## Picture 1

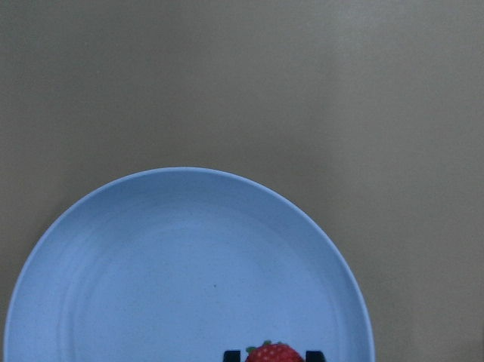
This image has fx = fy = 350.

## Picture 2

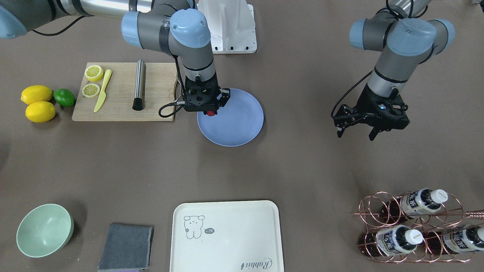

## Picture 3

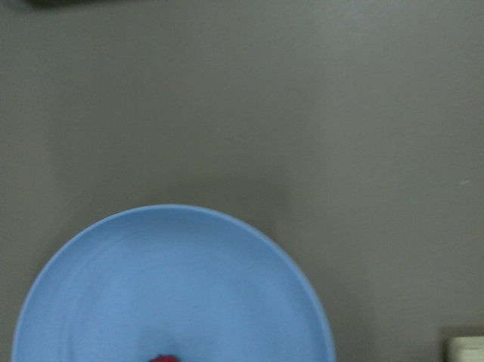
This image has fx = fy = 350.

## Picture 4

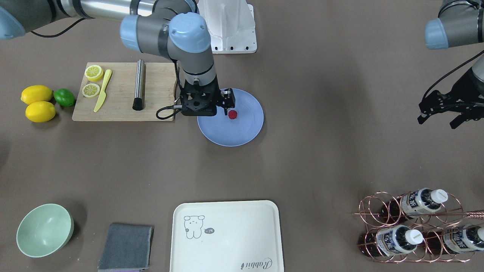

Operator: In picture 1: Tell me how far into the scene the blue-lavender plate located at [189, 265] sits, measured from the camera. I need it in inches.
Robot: The picture puts the blue-lavender plate located at [189, 265] at a depth of 9.4 in.
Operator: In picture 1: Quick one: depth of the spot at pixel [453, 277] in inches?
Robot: Seen from the camera, the spot at pixel [453, 277] lies at a depth of 9.0 in.
